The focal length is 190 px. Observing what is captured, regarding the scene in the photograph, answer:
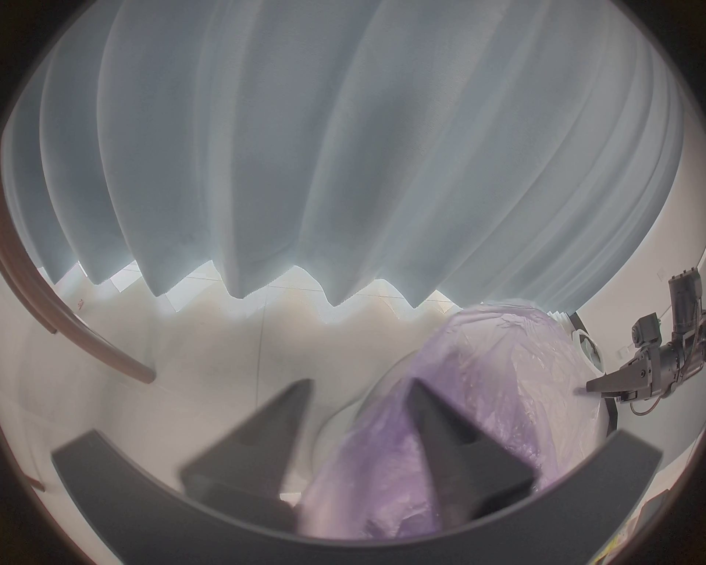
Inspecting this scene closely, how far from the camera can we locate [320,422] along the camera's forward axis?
0.888ft

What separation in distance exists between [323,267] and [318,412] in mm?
264

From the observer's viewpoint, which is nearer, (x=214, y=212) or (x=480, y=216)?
(x=214, y=212)

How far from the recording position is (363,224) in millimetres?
262

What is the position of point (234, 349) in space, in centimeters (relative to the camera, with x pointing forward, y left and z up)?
(29.3, 21.3, -11.7)

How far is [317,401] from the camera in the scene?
0.961ft

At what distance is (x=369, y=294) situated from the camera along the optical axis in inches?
19.58

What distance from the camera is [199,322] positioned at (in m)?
0.295

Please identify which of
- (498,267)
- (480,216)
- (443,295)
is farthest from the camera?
(443,295)

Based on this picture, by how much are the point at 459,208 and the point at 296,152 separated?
0.292 m

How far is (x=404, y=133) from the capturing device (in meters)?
0.171

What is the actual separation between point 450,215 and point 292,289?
14.45 inches

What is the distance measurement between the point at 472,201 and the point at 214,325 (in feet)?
1.732

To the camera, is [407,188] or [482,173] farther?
[482,173]

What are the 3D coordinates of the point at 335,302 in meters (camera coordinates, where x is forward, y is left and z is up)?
(0.385, 0.038, -0.038)

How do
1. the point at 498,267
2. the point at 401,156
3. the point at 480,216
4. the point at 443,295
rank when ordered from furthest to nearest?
1. the point at 443,295
2. the point at 498,267
3. the point at 480,216
4. the point at 401,156

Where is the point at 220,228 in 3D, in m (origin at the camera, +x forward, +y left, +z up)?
(0.208, 0.171, 0.070)

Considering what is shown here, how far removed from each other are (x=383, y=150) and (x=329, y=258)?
0.659 ft

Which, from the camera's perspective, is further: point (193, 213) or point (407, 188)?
point (193, 213)

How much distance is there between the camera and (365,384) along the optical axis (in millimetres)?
342

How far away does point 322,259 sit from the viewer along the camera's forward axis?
1.185 feet

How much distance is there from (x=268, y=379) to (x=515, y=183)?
1.739 feet

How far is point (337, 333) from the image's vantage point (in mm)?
393
